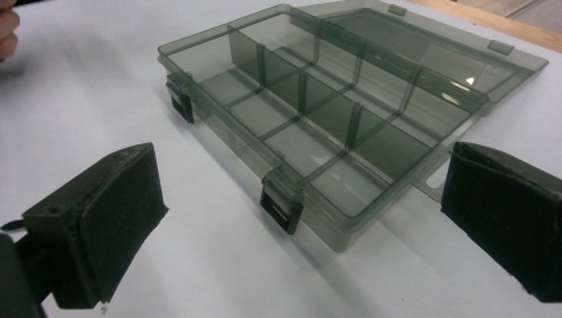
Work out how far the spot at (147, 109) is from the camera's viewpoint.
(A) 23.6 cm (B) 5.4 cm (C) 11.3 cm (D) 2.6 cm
A

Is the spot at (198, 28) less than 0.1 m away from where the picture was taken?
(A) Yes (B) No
B

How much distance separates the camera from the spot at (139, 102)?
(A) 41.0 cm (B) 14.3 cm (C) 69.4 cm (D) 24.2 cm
D

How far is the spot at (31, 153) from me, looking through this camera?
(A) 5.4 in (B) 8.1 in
B

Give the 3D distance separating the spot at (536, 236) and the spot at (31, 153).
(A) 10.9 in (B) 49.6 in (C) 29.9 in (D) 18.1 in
A

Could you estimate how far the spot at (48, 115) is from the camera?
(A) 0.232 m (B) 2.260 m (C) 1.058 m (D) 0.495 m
A

